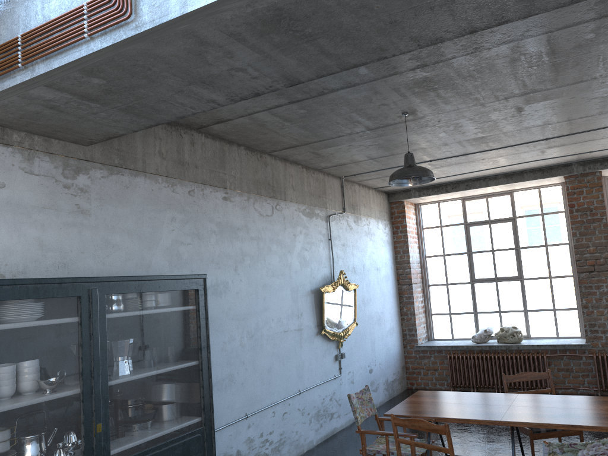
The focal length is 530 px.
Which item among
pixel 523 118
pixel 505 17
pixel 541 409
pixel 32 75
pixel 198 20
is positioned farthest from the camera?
pixel 523 118

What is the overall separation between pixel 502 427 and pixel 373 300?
298cm

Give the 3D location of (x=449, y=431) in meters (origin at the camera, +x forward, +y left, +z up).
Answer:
(4.08, -1.12, -1.58)

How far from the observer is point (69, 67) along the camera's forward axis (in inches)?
115

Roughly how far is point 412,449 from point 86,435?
297 cm

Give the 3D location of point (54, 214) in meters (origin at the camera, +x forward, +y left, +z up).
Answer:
(4.09, 1.93, 0.11)

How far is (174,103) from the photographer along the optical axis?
358cm

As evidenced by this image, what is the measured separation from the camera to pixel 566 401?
192 inches

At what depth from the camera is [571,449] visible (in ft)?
11.3

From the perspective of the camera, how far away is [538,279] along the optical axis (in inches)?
393

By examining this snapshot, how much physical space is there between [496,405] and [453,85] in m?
3.02

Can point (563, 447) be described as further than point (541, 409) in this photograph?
No

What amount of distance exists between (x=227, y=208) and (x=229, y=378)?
6.16ft

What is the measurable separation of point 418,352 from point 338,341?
2925 millimetres

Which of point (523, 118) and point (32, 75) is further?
point (523, 118)

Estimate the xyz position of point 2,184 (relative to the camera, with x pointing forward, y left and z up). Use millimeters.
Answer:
(3749, 2149, 306)

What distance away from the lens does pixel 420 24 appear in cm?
272

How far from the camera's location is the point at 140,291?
398 cm

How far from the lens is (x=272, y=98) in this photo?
494 cm

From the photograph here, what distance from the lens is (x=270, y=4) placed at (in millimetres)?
2431

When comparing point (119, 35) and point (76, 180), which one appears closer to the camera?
point (119, 35)

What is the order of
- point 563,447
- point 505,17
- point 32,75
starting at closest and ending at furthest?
point 505,17 → point 32,75 → point 563,447

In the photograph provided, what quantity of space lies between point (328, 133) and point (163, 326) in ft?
10.3
